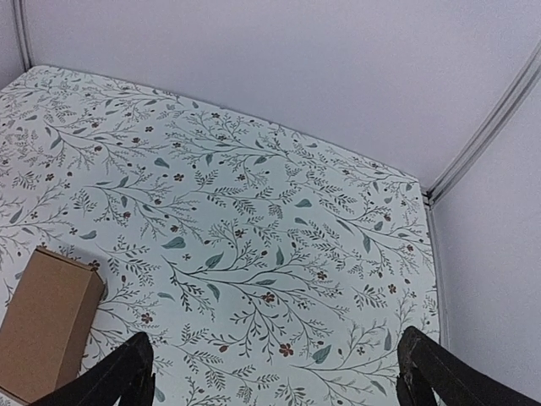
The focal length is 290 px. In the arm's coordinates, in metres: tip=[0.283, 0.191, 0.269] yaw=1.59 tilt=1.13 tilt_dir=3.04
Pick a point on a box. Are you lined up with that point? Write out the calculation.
Box: pixel (51, 309)
Spot straight below the gripper: (222, 384)
Gap right in the image ≈ -0.202 m
Gap up in the image ≈ 0.046 m
Image right, in the arm's axes = (cos(yaw), sin(yaw)) = (cos(1.59), sin(1.59)) = (-0.019, 1.000)
Image up, in the arm's axes = (-sin(yaw), cos(yaw)) = (-1.000, -0.019)
Move = gap right × image right + gap up × image up = -0.202 × (-0.019, 1.000) + 0.046 × (-1.000, -0.019) = (-0.042, -0.203) m
New position = tip + move = (0.283, 0.191) + (-0.042, -0.203) = (0.241, -0.012) m
Distance to move = √((-0.042)² + (-0.203)²) = 0.207 m
Lined up (within 0.02 m)? 0.207 ≥ 0.02, so no
